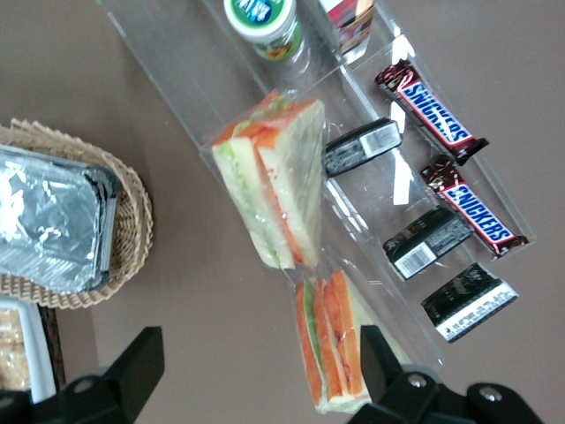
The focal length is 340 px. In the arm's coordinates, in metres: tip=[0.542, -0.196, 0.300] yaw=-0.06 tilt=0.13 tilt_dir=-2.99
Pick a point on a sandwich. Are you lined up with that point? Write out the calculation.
Sandwich: pixel (267, 154)
Spot straight below the gripper: (294, 253)
Gap right in the image ~ -0.005 m
Gap up in the image ~ 0.080 m
Image right, in the arm's axes = (cos(yaw), sin(yaw)) = (cos(-0.06), sin(-0.06)) = (0.998, -0.060)
Image up, in the arm's axes = (-sin(yaw), cos(yaw)) = (0.060, 0.998)
Move = gap right * image right + gap up * image up = -0.005 * (0.998, -0.060) + 0.080 * (0.060, 0.998) = (0.000, 0.080) m
Target = tip + move = (0.542, -0.196) + (0.000, 0.080) = (0.542, -0.116) m
Distance to move = sqrt(0.000**2 + 0.080**2) = 0.080 m
Lined up (within 0.02 m)? 0.080 >= 0.02, so no
